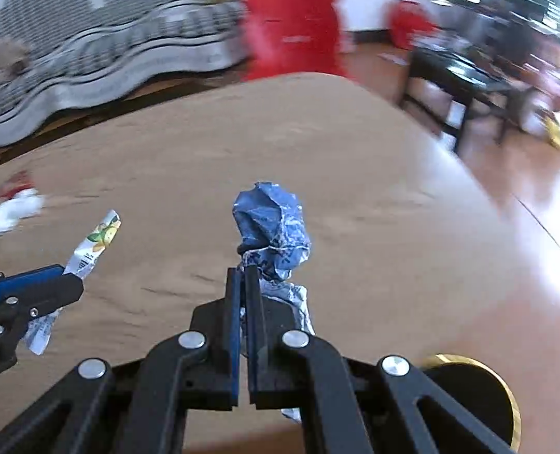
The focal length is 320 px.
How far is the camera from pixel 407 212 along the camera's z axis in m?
0.308

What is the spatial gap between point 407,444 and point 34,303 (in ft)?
0.556

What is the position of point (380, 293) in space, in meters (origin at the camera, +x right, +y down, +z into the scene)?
(0.084, 0.056, 0.253)

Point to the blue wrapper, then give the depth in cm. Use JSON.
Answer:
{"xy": [270, 223], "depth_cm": 13.6}

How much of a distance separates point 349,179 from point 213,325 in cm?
28.5

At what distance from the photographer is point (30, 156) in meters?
0.467

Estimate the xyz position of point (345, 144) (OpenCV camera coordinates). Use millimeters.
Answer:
(85, -104, 391)

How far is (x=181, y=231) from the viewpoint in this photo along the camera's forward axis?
316 millimetres

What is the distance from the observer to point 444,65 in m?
0.994

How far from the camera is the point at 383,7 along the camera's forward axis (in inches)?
68.14

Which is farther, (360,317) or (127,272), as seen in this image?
(127,272)

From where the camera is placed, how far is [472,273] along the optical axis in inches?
10.02

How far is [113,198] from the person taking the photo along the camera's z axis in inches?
14.17

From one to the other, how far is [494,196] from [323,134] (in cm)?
83.0

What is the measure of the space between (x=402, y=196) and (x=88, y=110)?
1080 mm

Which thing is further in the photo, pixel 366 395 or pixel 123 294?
pixel 123 294

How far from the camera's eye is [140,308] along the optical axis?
257mm

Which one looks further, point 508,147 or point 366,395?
point 508,147
